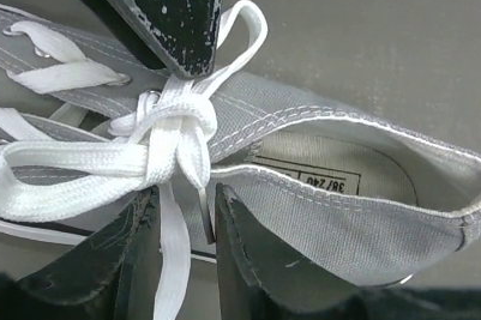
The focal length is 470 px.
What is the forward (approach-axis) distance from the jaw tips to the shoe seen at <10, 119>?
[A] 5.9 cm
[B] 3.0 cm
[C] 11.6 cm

B

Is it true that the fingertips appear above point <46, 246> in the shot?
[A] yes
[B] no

A

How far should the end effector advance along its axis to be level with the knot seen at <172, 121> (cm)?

1.1 cm.

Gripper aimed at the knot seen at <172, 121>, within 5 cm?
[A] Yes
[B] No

A

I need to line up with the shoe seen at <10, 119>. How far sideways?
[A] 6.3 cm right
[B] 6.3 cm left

B

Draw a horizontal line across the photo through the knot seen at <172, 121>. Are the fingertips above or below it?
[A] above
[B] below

B

